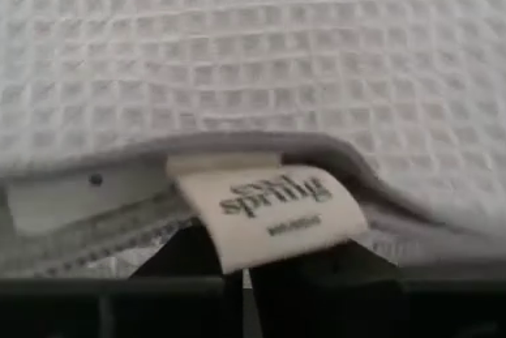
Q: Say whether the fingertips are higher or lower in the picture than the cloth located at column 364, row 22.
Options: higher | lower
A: lower
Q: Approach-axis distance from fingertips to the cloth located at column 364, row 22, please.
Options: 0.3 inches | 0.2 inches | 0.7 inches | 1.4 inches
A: 1.4 inches
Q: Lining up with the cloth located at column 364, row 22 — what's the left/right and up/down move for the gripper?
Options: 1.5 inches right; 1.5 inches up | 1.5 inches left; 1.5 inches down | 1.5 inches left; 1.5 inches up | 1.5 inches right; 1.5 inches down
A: 1.5 inches right; 1.5 inches up
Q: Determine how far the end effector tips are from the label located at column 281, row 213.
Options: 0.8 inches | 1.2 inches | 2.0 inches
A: 1.2 inches
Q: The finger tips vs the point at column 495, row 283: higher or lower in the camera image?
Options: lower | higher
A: higher
